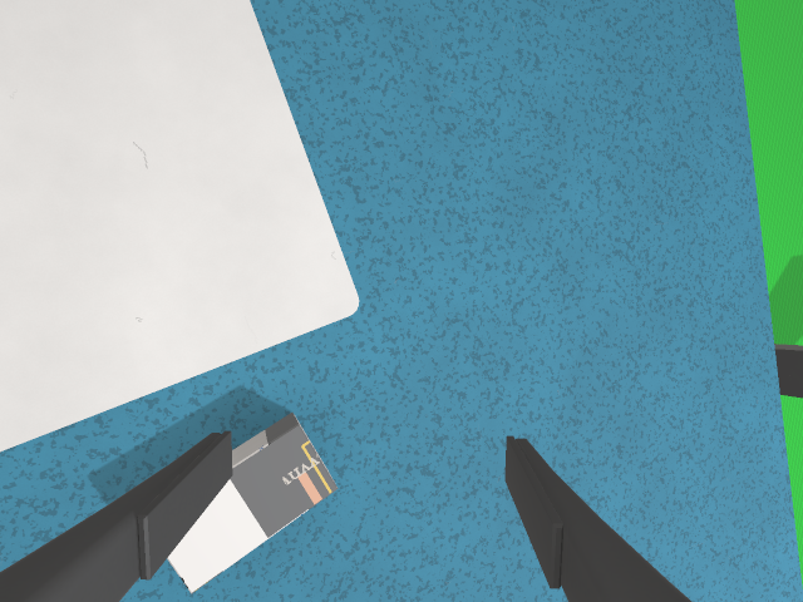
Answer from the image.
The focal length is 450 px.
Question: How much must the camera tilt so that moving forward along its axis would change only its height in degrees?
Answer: 20 degrees.

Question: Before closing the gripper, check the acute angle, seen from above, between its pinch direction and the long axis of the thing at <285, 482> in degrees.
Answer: 31 degrees.

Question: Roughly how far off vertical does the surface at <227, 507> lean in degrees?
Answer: 90 degrees.

